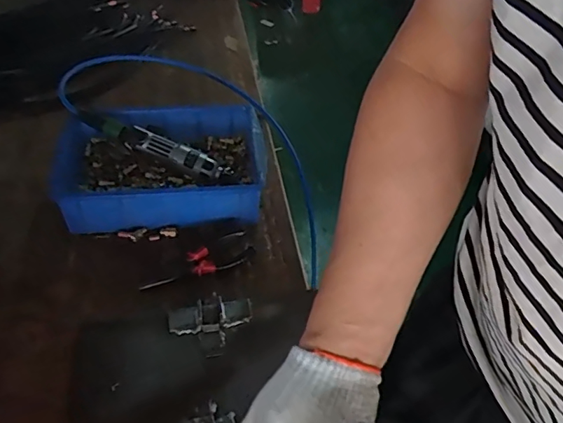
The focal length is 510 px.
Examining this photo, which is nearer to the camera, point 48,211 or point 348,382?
point 348,382

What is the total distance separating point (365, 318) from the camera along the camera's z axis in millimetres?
364

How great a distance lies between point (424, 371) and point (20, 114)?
2.518ft

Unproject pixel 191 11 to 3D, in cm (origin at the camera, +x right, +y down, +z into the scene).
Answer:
(-21.6, -48.1, 121.9)

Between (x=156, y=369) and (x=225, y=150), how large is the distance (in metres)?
0.383

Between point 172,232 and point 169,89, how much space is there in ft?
1.411

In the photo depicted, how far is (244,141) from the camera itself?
83.1 cm

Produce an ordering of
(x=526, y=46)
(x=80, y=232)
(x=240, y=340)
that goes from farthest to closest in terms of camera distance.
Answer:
1. (x=80, y=232)
2. (x=240, y=340)
3. (x=526, y=46)

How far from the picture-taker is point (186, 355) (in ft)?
1.929

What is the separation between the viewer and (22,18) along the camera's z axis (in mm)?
972

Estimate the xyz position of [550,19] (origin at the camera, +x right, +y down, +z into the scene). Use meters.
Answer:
(0.116, -0.083, 0.220)

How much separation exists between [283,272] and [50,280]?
30.5cm

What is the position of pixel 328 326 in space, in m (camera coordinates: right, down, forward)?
(0.034, 0.083, 0.367)

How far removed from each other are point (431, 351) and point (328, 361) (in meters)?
0.221

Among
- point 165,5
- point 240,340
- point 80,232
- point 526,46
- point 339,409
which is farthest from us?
point 165,5

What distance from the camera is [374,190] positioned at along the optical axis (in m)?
0.369

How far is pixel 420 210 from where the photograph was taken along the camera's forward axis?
14.75 inches

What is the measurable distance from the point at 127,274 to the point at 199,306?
0.117 meters

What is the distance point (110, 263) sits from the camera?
0.684 metres

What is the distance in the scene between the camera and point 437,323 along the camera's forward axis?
1.711 ft

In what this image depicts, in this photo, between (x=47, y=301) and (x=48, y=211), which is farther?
(x=48, y=211)

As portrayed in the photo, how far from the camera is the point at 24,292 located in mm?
640
